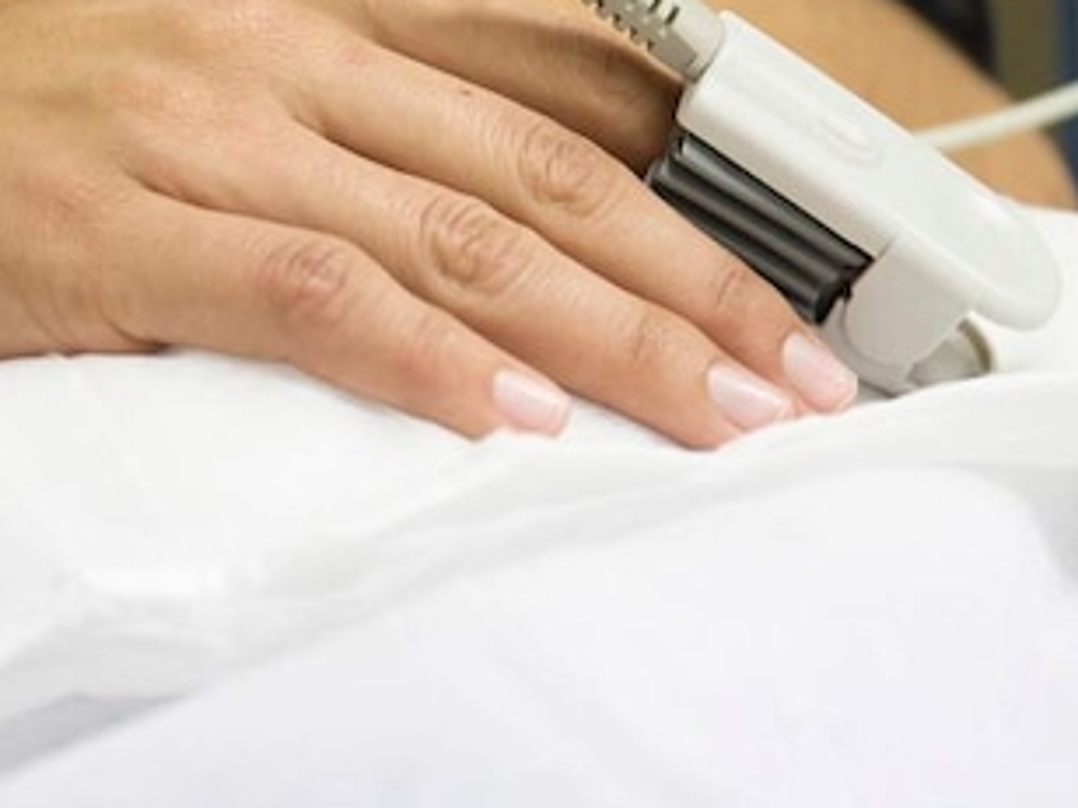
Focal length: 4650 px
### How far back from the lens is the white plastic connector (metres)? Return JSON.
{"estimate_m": 0.629}

